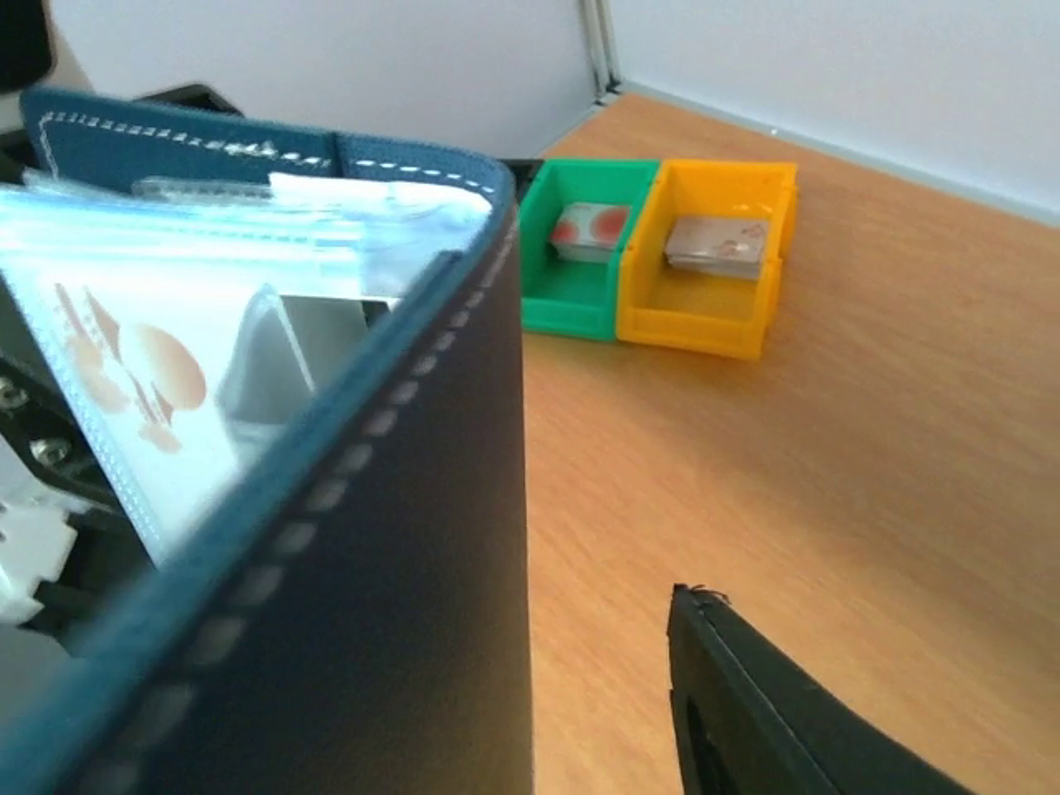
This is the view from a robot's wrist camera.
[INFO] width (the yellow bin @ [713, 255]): 4.9 in
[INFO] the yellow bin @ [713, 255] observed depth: 23.4 in
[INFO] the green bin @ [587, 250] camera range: 25.4 in
